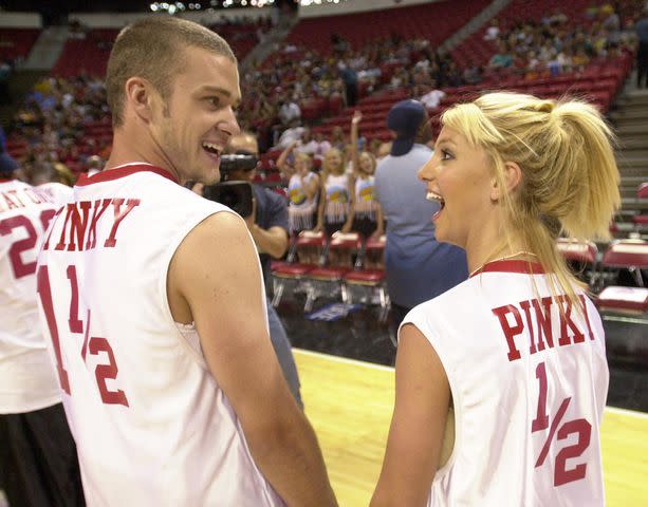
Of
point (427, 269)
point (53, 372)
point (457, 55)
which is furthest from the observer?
point (457, 55)

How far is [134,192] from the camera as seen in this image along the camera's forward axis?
1.07 m

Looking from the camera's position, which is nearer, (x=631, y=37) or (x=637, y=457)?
(x=637, y=457)

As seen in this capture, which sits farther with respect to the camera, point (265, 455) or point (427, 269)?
point (427, 269)

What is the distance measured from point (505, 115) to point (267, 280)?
189 cm

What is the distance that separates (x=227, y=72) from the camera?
114 cm

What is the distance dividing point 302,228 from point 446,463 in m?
6.94

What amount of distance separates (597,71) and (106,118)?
13109mm

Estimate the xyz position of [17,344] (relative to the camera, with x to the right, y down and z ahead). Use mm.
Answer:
(-1012, 302, 2055)

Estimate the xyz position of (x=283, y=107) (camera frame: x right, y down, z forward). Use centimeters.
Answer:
(-95, -345, 1466)

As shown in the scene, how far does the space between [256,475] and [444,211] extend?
1.90 ft

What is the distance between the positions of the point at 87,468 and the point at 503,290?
83cm

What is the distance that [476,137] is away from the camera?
1100 millimetres

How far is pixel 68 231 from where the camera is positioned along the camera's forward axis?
1149mm

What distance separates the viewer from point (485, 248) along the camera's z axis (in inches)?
43.5

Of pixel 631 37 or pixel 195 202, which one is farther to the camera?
pixel 631 37

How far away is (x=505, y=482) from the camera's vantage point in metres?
0.99

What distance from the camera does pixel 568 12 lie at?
1489cm

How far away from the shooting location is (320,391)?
4277 mm

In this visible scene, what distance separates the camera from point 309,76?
17.2m

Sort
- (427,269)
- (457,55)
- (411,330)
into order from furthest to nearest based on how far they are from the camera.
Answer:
(457,55), (427,269), (411,330)

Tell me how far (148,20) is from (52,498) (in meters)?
1.69

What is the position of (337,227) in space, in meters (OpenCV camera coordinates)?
(0.17, -0.32, 7.68)
